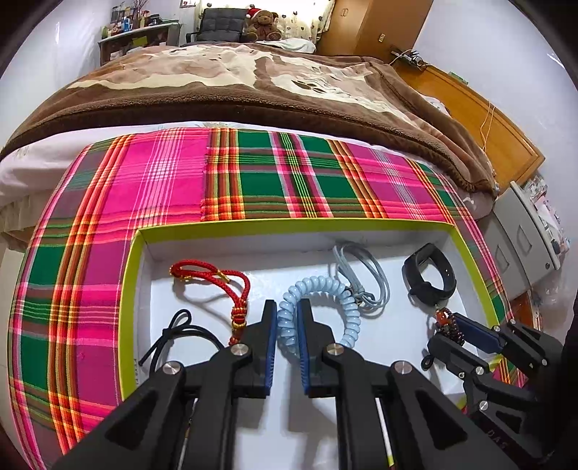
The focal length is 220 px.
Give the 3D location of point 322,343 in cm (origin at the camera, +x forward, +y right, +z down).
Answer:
(8.3, 1.5, 3.8)

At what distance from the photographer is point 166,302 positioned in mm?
118

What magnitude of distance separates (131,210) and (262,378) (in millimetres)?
159

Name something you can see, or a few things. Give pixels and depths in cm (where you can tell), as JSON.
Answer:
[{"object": "grey cabinet", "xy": [524, 250]}, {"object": "brown blanket", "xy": [253, 80], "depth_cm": 52.1}, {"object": "black cord", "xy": [173, 336]}, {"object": "grey cord", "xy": [361, 271]}, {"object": "dark beaded bracelet", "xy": [446, 322]}, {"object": "black wristband", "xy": [430, 277]}]

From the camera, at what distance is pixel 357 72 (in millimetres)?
1080

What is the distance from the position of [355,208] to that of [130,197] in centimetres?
20.5

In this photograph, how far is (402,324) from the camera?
0.145 m

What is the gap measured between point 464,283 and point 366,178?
0.163 meters

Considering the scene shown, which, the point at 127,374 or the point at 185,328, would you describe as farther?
the point at 185,328

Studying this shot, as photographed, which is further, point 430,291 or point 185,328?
point 430,291

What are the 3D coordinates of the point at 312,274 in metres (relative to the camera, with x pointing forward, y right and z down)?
(0.151, 0.018, 0.017)

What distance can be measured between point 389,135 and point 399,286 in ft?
1.250

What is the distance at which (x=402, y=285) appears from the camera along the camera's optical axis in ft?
0.541

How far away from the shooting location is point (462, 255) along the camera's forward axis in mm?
176

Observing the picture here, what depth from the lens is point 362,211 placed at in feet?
0.668

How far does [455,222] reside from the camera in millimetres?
249

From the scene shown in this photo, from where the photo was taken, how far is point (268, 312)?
4.18 inches

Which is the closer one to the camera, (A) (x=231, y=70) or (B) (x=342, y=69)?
(A) (x=231, y=70)
